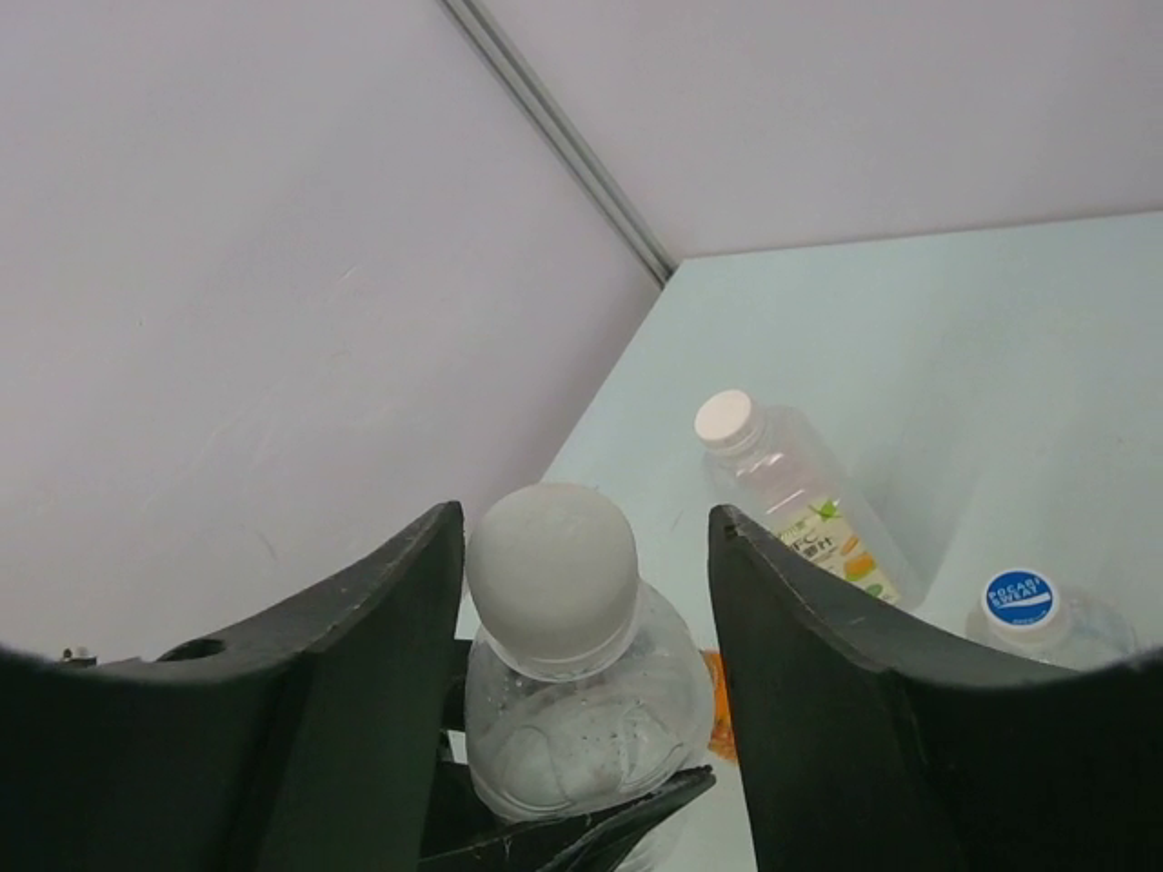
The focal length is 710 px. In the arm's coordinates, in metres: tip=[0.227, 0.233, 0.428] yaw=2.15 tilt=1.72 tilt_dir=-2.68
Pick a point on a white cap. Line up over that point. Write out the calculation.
White cap: at (551, 562)
Going straight down, the gripper lands at: (583, 520)
Gap right in the picture: about -0.003 m
Gap up in the picture: about -0.014 m
Picture right, in the arm's axes = (cos(yaw), sin(yaw)) = (cos(2.15), sin(2.15)) = (-0.547, 0.837)
Picture up, in the arm's axes = (-sin(yaw), cos(yaw)) = (-0.837, -0.547)
Move = gap right * picture right + gap up * picture up = -0.003 * (-0.547, 0.837) + (-0.014) * (-0.837, -0.547) = (0.013, 0.005) m
Target = tip + move = (0.227, 0.233) + (0.013, 0.005) = (0.240, 0.238) m
Distance to move = sqrt(0.013^2 + 0.005^2) = 0.014 m
Lined up to begin with (within 0.02 m)? 0.014 < 0.02, so yes
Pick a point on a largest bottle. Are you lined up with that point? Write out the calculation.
Largest bottle: at (591, 703)
Going straight down, the gripper lands at: (583, 520)
Gap right in the picture: about -0.045 m
Gap up in the picture: about 0.001 m
Picture right, in the arm's axes = (cos(yaw), sin(yaw)) = (cos(2.15), sin(2.15)) = (-0.547, 0.837)
Picture up, in the arm's axes = (-sin(yaw), cos(yaw)) = (-0.837, -0.547)
Move = gap right * picture right + gap up * picture up = -0.045 * (-0.547, 0.837) + 0.001 * (-0.837, -0.547) = (0.024, -0.038) m
Target = tip + move = (0.227, 0.233) + (0.024, -0.038) = (0.251, 0.195) m
Distance to move = sqrt(0.024^2 + (-0.038)^2) = 0.045 m
Lined up (within 0.02 m)? 0.045 >= 0.02, so no
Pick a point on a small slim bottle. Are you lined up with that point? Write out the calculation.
Small slim bottle: at (773, 467)
Going straight down, the gripper lands at: (583, 520)
Gap right in the picture: about -0.020 m (as if seen from straight overhead; perspective puts the point's pixel right of the landing spot)
Gap up in the picture: about 0.215 m
Picture right, in the arm's axes = (cos(yaw), sin(yaw)) = (cos(2.15), sin(2.15)) = (-0.547, 0.837)
Picture up, in the arm's axes = (-sin(yaw), cos(yaw)) = (-0.837, -0.547)
Move = gap right * picture right + gap up * picture up = -0.020 * (-0.547, 0.837) + 0.215 * (-0.837, -0.547) = (-0.169, -0.134) m
Target = tip + move = (0.227, 0.233) + (-0.169, -0.134) = (0.058, 0.099) m
Distance to move = sqrt((-0.169)^2 + (-0.134)^2) = 0.216 m
Lined up (within 0.02 m)? 0.216 >= 0.02, so no
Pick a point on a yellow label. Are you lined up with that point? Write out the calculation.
Yellow label: at (822, 536)
Going straight down, the gripper lands at: (583, 520)
Gap right in the picture: about -0.019 m (as if seen from straight overhead; perspective puts the point's pixel right of the landing spot)
Gap up in the picture: about 0.200 m (as if seen from straight overhead; perspective puts the point's pixel below the landing spot)
Picture right, in the arm's axes = (cos(yaw), sin(yaw)) = (cos(2.15), sin(2.15)) = (-0.547, 0.837)
Picture up, in the arm's axes = (-sin(yaw), cos(yaw)) = (-0.837, -0.547)
Move = gap right * picture right + gap up * picture up = -0.019 * (-0.547, 0.837) + 0.200 * (-0.837, -0.547) = (-0.157, -0.125) m
Target = tip + move = (0.227, 0.233) + (-0.157, -0.125) = (0.070, 0.108) m
Distance to move = sqrt((-0.157)^2 + (-0.125)^2) = 0.201 m
Lined up (within 0.02 m)? 0.201 >= 0.02, so no
